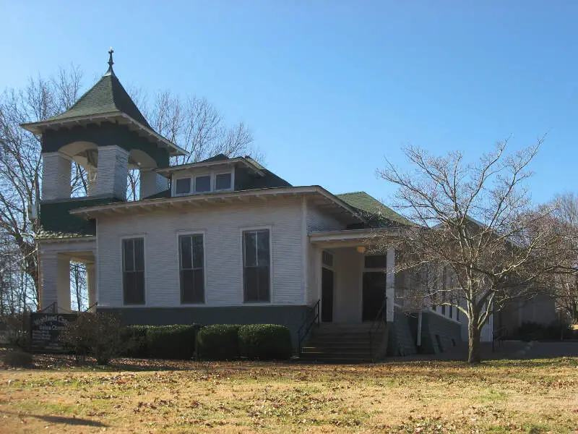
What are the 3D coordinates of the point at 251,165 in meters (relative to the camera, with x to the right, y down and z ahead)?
(-1.32, -1.80, 22.86)

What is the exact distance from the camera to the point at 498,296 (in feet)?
59.1

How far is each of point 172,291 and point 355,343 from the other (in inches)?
273

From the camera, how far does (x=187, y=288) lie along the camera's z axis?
22.7 metres

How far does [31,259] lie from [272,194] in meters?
16.5

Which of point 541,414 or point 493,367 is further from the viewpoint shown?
point 493,367

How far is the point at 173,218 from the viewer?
23016 millimetres

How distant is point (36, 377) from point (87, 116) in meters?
14.1

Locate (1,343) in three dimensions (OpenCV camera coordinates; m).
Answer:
(-9.55, 4.19, 21.81)

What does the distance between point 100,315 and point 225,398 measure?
24.1 feet

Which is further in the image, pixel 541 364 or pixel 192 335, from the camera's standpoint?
pixel 192 335

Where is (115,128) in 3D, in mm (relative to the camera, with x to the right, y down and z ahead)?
(-6752, -3439, 25500)

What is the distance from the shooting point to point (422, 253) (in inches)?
684

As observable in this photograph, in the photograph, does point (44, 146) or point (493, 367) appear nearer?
point (493, 367)

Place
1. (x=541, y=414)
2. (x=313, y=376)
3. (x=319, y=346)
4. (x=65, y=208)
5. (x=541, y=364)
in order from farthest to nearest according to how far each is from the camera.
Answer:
(x=65, y=208) > (x=319, y=346) > (x=541, y=364) > (x=313, y=376) > (x=541, y=414)

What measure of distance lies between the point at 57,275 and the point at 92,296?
12.4 ft

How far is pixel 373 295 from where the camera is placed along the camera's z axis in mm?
23703

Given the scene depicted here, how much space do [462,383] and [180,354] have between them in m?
9.66

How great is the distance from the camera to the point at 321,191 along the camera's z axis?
20328 millimetres

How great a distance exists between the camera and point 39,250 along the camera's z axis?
84.4 feet

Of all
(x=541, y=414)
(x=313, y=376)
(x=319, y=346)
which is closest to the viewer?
(x=541, y=414)

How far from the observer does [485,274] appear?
54.1 feet

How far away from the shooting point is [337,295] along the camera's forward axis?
79.0ft
